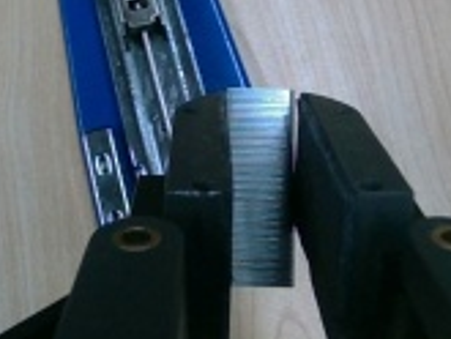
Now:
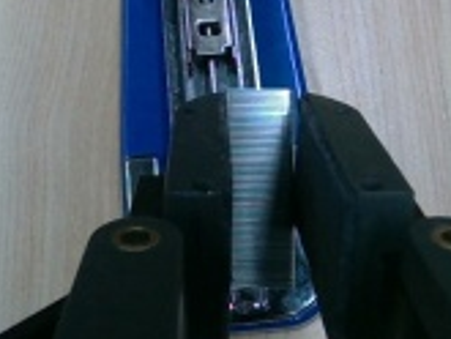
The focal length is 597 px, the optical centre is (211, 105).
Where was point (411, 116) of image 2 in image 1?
[334, 58]
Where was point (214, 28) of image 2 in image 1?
[142, 3]
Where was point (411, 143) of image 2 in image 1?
[338, 82]
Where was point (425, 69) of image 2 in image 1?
[340, 16]
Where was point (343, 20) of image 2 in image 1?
out of view
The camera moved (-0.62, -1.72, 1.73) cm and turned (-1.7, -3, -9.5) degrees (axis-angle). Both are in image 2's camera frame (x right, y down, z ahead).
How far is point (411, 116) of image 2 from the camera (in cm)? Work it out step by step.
Match in image 1: (334, 58)
Lens distortion: small
Without the rotation = (334, 58) rotated by (1.7, 3, 9.5) degrees = (375, 63)
Disparity in y = 63 - 116 = -53 px
Pixels from centre = 63 - 105 = -42 px
Depth = (focal length × move down - pixels from centre × move ahead) / disparity = (597 × (-1.72) - (-42) × 1.73) / (-53) = (-1026.84 - (-72.66)) / (-53) = -954.18 / (-53) = 18.0 cm
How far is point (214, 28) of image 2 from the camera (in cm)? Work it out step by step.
Match in image 1: (142, 3)
Lens distortion: small
Without the rotation = (142, 3) rotated by (1.7, 3, 9.5) degrees = (192, -22)
Disparity in y = -22 - 28 = -50 px
Pixels from centre = -22 - 105 = -127 px
Depth = (focal length × move down - pixels from centre × move ahead) / disparity = (597 × (-1.72) - (-127) × 1.73) / (-50) = (-1026.84 - (-219.71)) / (-50) = -807.13 / (-50) = 16.1 cm
